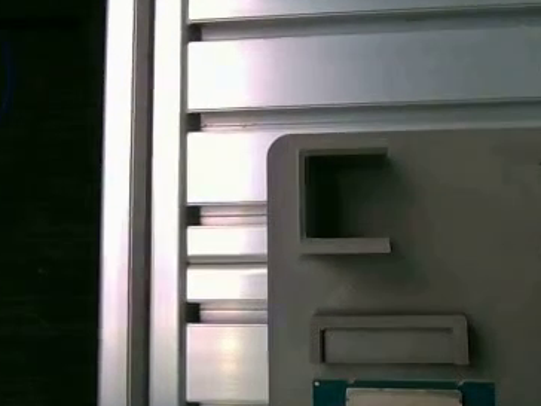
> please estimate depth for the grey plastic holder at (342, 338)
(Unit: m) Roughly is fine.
0.22 m
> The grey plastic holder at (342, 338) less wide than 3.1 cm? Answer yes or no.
Yes
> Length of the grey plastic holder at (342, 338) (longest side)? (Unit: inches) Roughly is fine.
2 in
